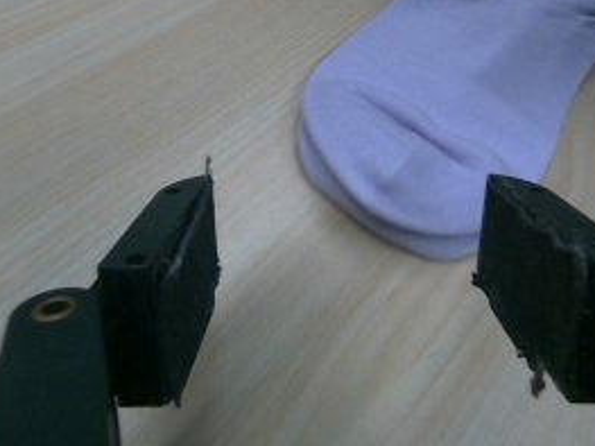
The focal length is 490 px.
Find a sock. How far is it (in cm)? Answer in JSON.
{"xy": [467, 93], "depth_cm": 18.9}
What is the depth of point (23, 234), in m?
0.123
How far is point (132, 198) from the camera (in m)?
0.135
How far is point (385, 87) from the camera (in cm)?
17.9
